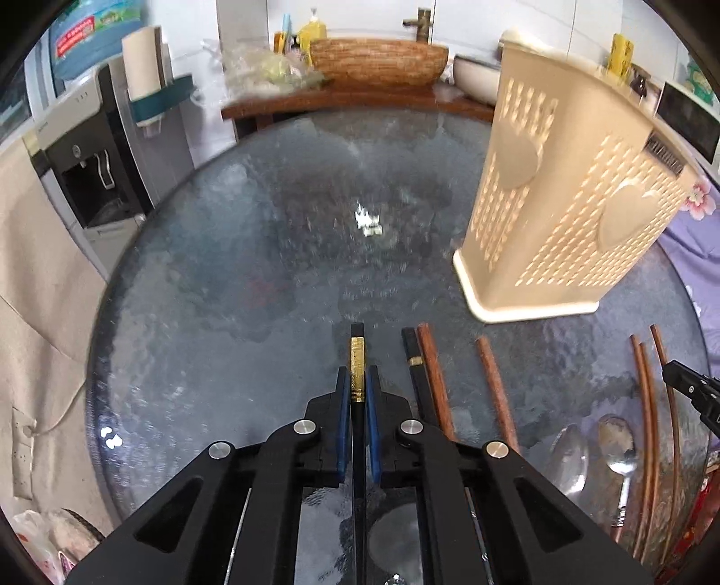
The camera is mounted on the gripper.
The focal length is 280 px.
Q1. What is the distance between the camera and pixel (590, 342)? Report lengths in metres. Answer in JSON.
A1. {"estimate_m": 0.16}

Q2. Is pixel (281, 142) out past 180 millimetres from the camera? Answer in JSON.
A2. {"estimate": true}

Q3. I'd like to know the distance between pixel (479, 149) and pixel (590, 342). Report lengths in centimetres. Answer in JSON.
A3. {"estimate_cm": 31}

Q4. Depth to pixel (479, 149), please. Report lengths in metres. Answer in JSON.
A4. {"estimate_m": 0.34}

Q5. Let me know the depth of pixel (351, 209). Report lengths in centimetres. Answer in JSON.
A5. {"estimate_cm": 23}

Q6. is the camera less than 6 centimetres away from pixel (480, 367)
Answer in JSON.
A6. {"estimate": false}

